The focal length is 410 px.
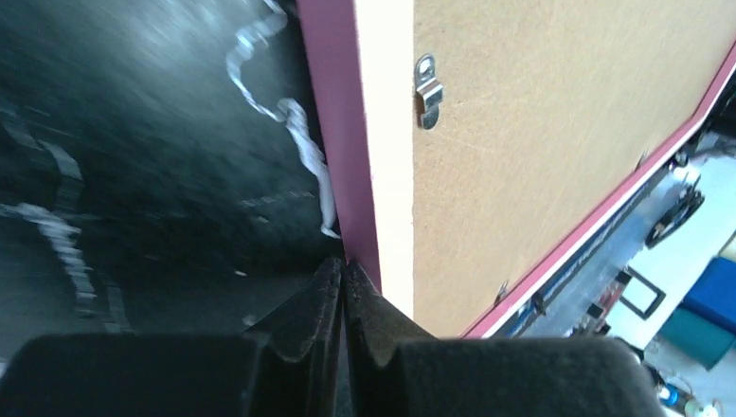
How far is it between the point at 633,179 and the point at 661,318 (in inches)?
91.05

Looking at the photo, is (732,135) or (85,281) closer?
(85,281)

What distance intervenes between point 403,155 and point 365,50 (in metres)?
0.04

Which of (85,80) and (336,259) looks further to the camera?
(336,259)

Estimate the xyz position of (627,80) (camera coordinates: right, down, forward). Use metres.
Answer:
(0.158, -0.078, 0.258)

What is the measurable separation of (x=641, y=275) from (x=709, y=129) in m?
2.10

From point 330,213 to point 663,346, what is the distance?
9.149 feet

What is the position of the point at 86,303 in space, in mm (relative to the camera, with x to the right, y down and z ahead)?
(-64, 22, 89)

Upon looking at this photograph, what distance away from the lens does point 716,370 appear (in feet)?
6.90

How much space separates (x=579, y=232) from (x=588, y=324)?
670 millimetres

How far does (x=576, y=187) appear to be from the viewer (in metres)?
0.30

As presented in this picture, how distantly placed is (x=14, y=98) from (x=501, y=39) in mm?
134

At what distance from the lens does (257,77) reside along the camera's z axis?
3.55 inches

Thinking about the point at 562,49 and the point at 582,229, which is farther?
the point at 582,229

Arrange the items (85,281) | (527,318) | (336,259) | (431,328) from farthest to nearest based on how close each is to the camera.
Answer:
1. (527,318)
2. (431,328)
3. (336,259)
4. (85,281)

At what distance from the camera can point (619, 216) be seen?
20.31 inches

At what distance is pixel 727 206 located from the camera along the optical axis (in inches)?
97.03

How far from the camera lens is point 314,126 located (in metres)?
0.11

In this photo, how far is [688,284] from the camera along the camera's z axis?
2.27 m

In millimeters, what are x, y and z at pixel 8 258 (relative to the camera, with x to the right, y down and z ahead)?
(-68, 9, 73)

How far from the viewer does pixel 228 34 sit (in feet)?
0.27

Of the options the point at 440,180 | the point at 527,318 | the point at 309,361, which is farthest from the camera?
the point at 527,318

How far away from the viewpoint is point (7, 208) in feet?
0.23
